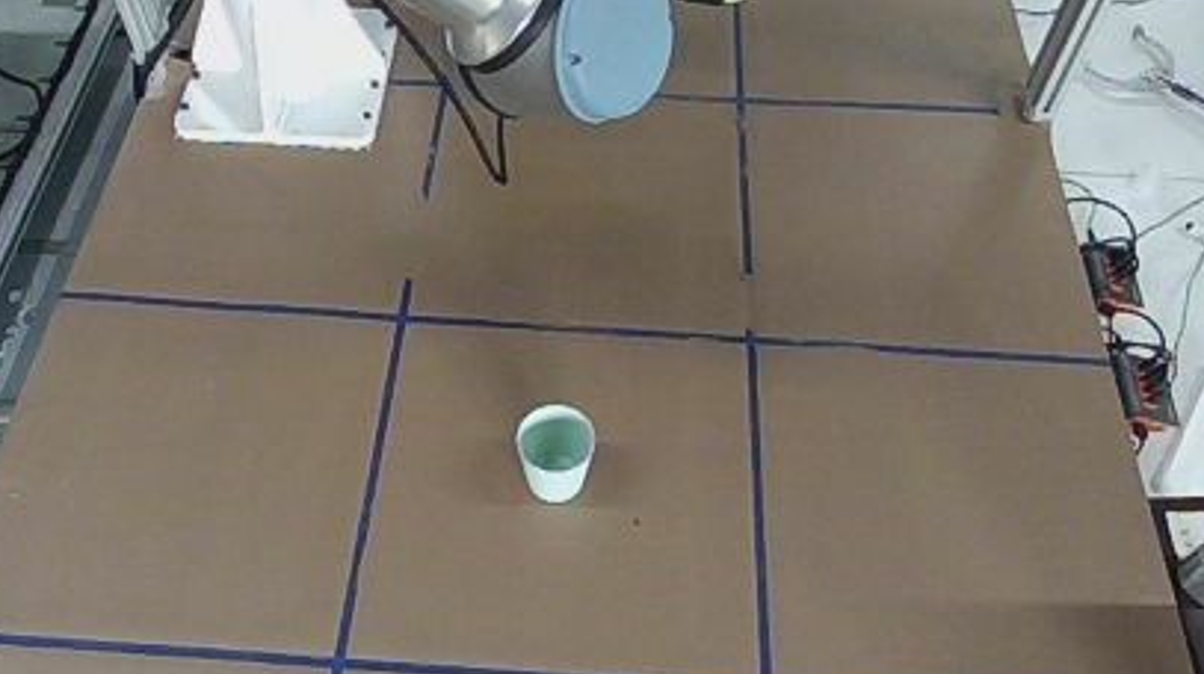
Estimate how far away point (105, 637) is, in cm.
103.7
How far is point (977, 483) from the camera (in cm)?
113.0
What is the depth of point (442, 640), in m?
1.033
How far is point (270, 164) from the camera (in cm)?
139.4
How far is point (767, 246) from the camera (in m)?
1.316
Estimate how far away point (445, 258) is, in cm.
130.3
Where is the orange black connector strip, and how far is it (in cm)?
(1143, 376), 128.1 cm
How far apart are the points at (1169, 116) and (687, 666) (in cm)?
116.3
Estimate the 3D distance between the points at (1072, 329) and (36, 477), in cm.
114.2
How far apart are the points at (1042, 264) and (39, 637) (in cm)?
116.6
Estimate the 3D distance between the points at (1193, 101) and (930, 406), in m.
0.818
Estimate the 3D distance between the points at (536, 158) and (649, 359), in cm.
33.9
